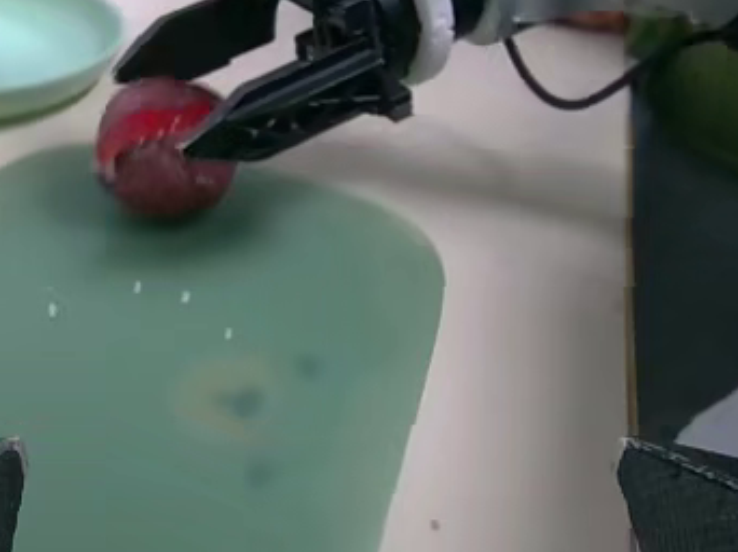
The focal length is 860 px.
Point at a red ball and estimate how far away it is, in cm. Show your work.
Location: (149, 119)
Opposite edges: (146, 81), (177, 218)
Span in the image = √((177 − 146)² + (218 − 81)²) = 140 px
Real span ≈ 5.3 cm
Depth = focal length × real span ÷ span in the image = 860 × 5.3 ÷ 140 = 32.6 cm
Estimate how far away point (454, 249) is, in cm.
36.8
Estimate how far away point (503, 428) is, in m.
0.290
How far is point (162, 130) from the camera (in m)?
0.321
